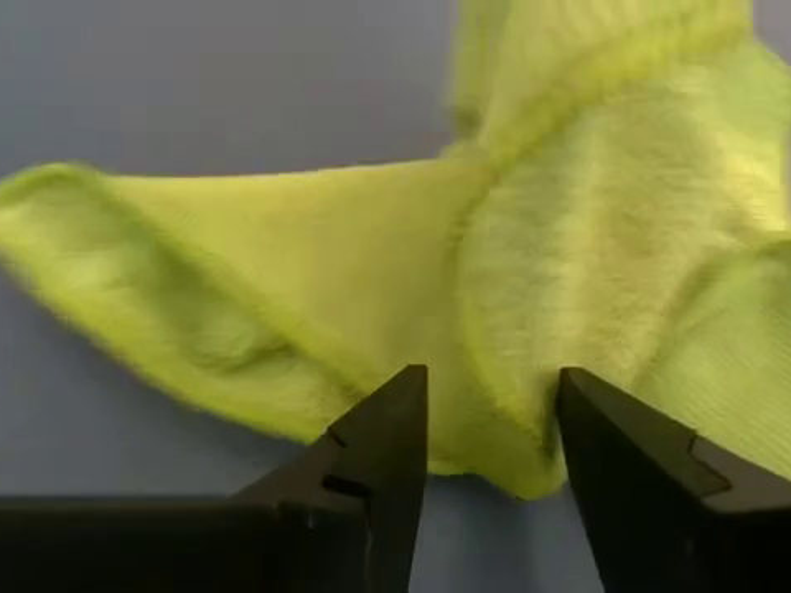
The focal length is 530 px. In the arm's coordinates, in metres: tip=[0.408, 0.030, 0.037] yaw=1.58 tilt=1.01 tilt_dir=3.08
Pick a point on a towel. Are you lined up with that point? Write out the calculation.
Towel: pixel (495, 432)
Where the gripper would land if it went straight down: (484, 398)
Offset right in the image: about 0.003 m
Offset up in the image: about -0.005 m
Image right, in the arm's axes = (cos(yaw), sin(yaw)) = (cos(1.58), sin(1.58)) = (-0.009, 1.000)
Image up, in the arm's axes = (-sin(yaw), cos(yaw)) = (-1.000, -0.009)
Move = offset right * image right + offset up * image up = 0.003 * (-0.009, 1.000) + (-0.005) * (-1.000, -0.009) = (0.005, 0.003) m
New position = tip + move = (0.408, 0.030) + (0.005, 0.003) = (0.413, 0.033) m
Distance to move = sqrt(0.005^2 + 0.003^2) = 0.006 m
Lined up (within 0.02 m)? 0.006 < 0.02, so yes
